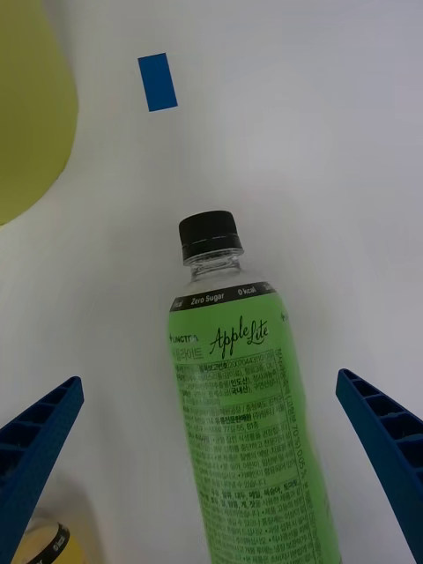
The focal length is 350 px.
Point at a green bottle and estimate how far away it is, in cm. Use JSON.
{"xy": [242, 414], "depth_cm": 14.7}
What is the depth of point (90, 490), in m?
0.204
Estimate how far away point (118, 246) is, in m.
0.216
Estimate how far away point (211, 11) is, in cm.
23.0
